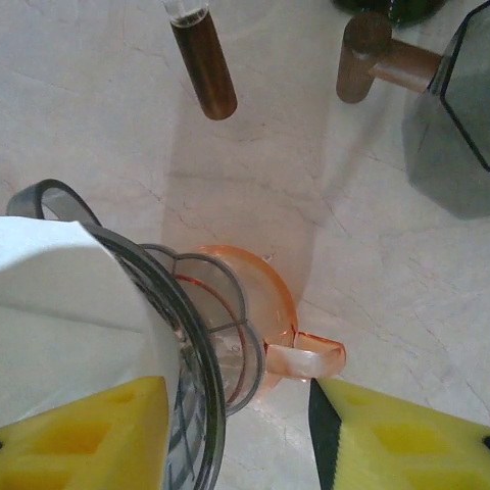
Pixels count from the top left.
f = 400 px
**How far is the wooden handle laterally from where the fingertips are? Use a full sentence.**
The left/right displacement of the wooden handle relative to the tool tip is 2.8 inches right.

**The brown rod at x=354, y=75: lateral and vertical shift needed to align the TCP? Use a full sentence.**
Before approaching the brown rod, the arm must first move 2.1 inches right and 2.4 inches up.

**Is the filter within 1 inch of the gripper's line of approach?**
nope

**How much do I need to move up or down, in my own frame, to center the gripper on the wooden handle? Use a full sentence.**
To bring the jaws onto the wooden handle vertically in the wrist view, the gripper should travel 2.6 inches up.

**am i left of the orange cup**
yep

